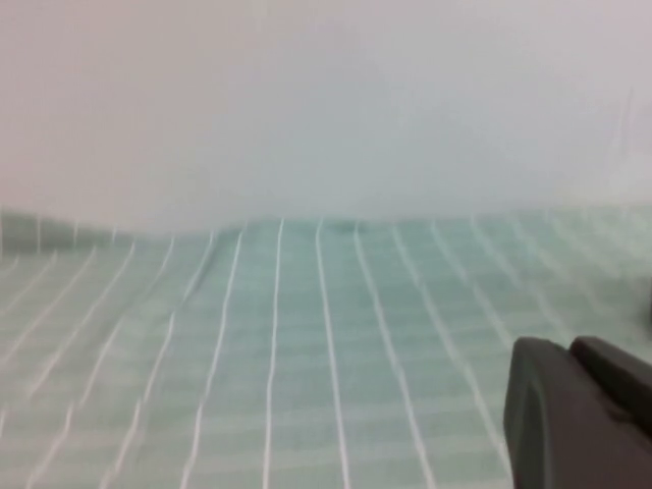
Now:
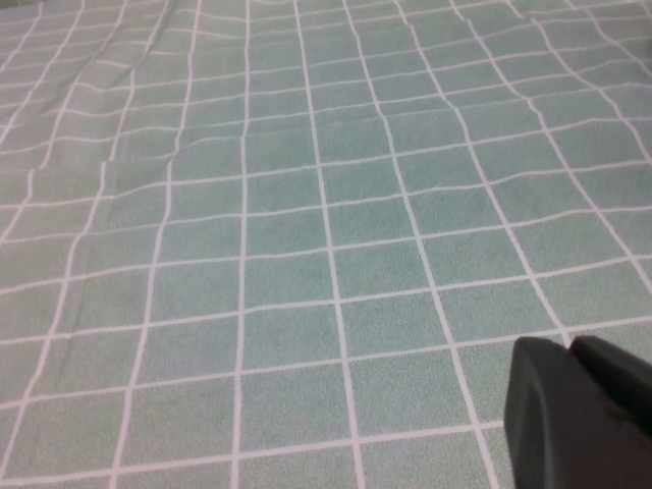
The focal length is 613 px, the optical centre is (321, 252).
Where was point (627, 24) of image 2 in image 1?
[616, 296]
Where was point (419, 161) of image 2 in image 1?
[434, 418]
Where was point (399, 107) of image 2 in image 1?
[414, 362]
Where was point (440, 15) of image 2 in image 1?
[447, 278]
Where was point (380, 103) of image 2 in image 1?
[396, 357]
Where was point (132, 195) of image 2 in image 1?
[162, 438]
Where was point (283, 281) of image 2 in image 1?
out of view
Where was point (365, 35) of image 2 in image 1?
[380, 292]
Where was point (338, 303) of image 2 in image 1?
out of view
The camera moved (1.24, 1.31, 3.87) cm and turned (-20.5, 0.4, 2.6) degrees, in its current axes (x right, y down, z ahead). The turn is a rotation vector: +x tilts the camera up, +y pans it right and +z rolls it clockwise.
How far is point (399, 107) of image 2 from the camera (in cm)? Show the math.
Match in image 1: (414, 362)
Lens distortion: small
Without the rotation = (414, 362) rotated by (20.5, -0.4, -2.6) degrees = (410, 136)
Disparity in y = 136 - 107 = 29 px
Pixels from centre = 136 - 252 = -116 px
Depth = (focal length × move down - pixels from centre × move ahead) / disparity = (613 × 1.31 - (-116) × 3.87) / 29 = (803.03 - (-448.92)) / 29 = 1251.95 / 29 = 43.2 cm
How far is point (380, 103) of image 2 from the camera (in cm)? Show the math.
Match in image 1: (396, 357)
Lens distortion: small
Without the rotation = (396, 357) rotated by (20.5, -0.4, -2.6) degrees = (392, 132)
Disparity in y = 132 - 103 = 29 px
Pixels from centre = 132 - 252 = -120 px
Depth = (focal length × move down - pixels from centre × move ahead) / disparity = (613 × 1.31 - (-120) × 3.87) / 29 = (803.03 - (-464.4)) / 29 = 1267.43 / 29 = 43.7 cm
